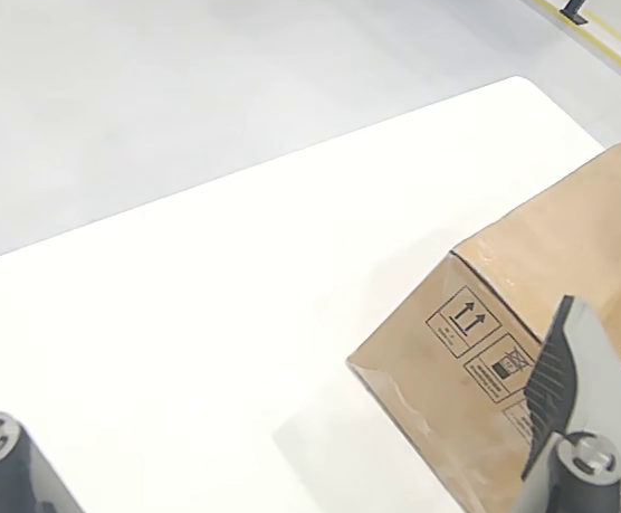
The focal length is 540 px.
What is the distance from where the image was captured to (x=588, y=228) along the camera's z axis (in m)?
0.400

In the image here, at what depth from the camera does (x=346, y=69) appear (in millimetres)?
1902

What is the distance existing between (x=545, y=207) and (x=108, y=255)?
34.2cm

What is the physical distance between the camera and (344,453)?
405 millimetres

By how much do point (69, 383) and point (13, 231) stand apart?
874mm

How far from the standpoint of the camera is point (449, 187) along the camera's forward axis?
2.140 feet

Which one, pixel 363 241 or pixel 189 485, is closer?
pixel 189 485

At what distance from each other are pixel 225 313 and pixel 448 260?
0.637 ft

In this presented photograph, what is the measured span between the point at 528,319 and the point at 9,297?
35.6 centimetres

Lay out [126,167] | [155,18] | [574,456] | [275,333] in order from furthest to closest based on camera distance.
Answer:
[155,18]
[126,167]
[275,333]
[574,456]

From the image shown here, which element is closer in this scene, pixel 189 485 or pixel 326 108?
pixel 189 485

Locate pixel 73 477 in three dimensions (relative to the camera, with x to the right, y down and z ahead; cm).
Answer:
(-15.1, 14.1, 32.7)

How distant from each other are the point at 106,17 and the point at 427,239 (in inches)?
58.33

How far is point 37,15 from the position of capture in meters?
1.542

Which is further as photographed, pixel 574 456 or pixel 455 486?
pixel 455 486

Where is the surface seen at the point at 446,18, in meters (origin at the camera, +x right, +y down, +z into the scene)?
(0.612, -1.071, 2.449)

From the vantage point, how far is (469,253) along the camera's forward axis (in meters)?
0.332

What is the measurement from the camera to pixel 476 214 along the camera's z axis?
64.0 cm

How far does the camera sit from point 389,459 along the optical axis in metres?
0.415

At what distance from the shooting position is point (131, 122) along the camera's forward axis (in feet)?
4.594

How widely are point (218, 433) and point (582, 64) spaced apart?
2.877 metres

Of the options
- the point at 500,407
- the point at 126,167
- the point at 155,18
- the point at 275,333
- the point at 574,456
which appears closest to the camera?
the point at 574,456

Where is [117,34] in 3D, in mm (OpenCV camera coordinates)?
(-577, -666, 1606)
